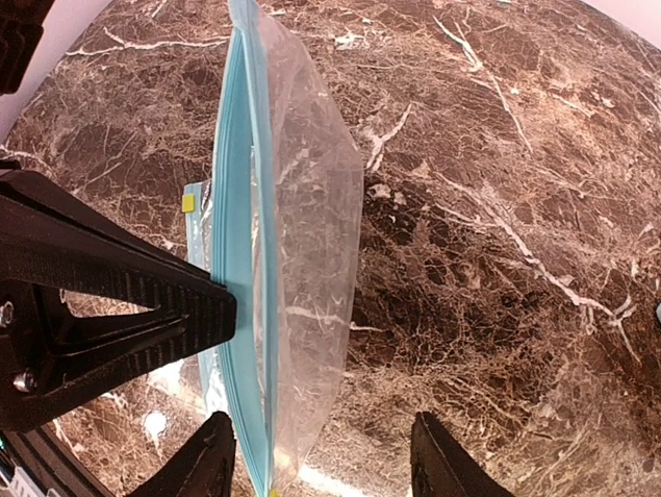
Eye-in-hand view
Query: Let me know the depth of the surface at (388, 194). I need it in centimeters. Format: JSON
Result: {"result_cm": 25.4}
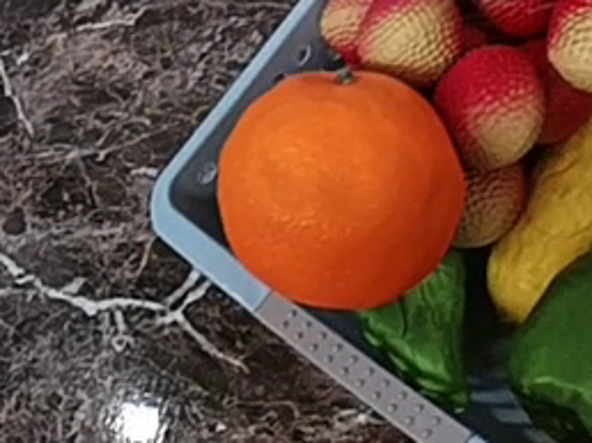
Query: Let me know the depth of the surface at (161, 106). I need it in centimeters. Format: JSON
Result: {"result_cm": 40.8}
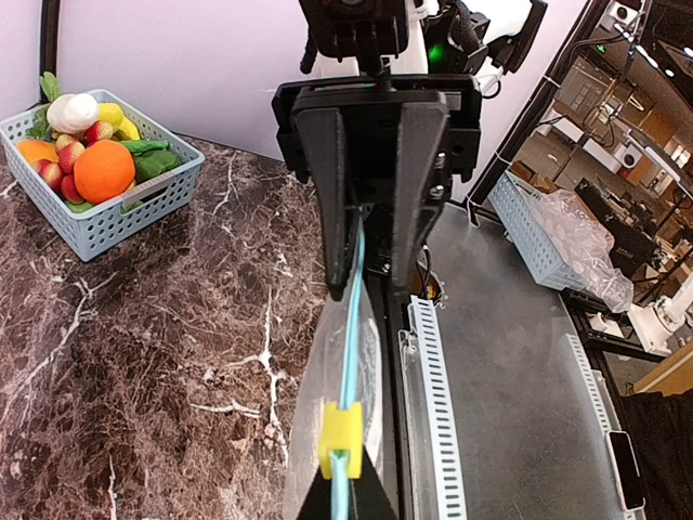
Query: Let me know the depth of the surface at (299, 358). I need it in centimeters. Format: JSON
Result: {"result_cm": 41.1}
